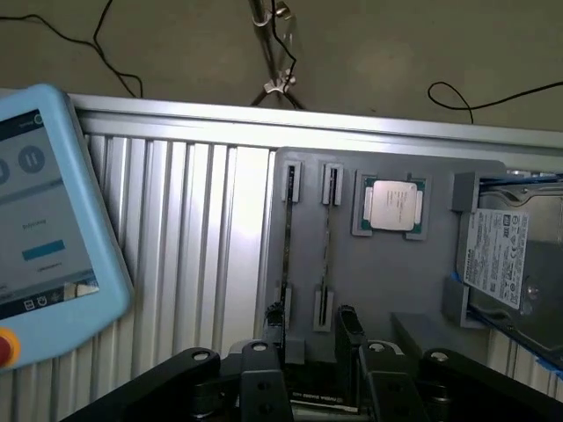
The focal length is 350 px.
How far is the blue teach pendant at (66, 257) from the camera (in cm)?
30.1
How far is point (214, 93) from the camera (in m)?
1.156
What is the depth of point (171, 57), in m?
1.154
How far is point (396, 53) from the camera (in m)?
1.143
